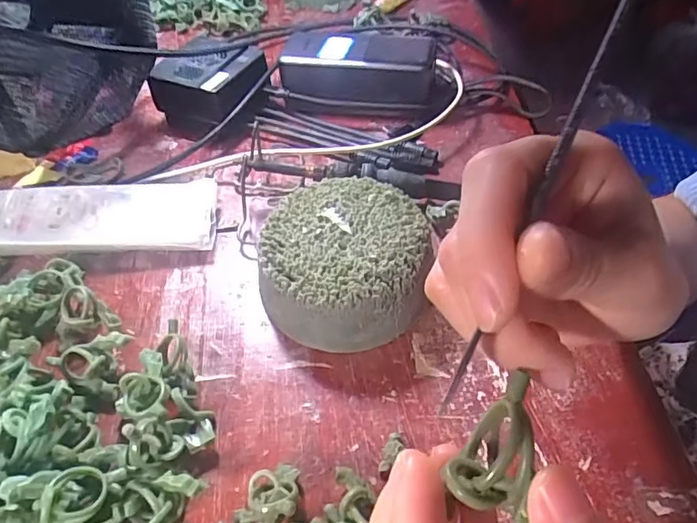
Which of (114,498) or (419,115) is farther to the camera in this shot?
(419,115)

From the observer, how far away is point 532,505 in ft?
0.384

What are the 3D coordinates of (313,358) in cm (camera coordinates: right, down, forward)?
(-2.0, 5.6, 30.4)

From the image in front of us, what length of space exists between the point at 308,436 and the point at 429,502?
5.96 inches

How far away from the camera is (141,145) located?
0.454m

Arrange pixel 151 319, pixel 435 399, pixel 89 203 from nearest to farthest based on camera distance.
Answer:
1. pixel 435 399
2. pixel 151 319
3. pixel 89 203

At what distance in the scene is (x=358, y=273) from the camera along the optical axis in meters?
0.286

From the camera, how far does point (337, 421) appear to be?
0.278 metres

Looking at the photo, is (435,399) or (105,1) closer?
(435,399)

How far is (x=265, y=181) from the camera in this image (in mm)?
405

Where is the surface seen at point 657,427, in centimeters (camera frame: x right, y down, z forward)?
(15.5, 8.3, 26.1)

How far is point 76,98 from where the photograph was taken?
0.376m

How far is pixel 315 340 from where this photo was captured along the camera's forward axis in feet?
0.993

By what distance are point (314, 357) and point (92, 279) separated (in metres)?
0.168

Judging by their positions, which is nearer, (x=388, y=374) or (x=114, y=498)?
(x=114, y=498)

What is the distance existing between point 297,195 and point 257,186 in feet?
0.276

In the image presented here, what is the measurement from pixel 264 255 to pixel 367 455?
0.411 ft

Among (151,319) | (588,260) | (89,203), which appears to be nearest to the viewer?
(588,260)

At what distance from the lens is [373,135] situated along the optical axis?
0.443 metres

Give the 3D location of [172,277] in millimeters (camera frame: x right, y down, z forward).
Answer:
(-118, 11, 351)

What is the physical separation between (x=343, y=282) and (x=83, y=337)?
168 mm

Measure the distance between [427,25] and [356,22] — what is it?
0.070 meters

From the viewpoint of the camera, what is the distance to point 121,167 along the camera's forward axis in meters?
0.428
